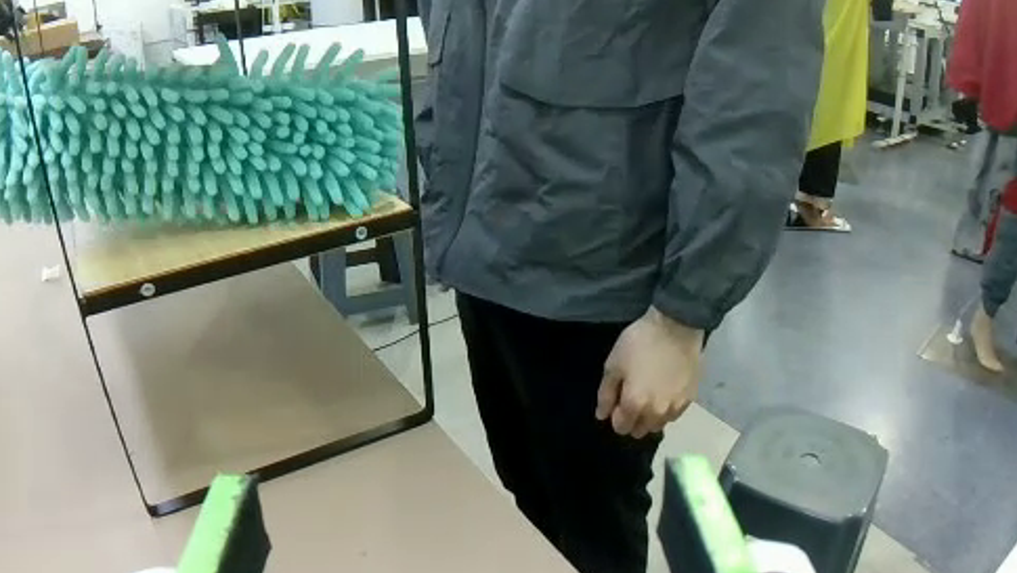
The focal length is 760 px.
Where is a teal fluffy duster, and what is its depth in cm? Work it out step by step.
Position in the image: (181, 143)
Edge pixels: (169, 220), (170, 67)
Size in the image = sqrt((170 - 169)^2 + (220 - 67)^2) = 153 px
Real size: about 9.1 cm
Depth = focal length * real size / size in the image = 760 * 9.1 / 153 = 45.2 cm
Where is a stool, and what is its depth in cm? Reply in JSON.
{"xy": [799, 477], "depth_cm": 104.0}
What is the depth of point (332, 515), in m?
0.450
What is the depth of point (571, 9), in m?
0.551
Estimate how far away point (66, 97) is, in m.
0.400
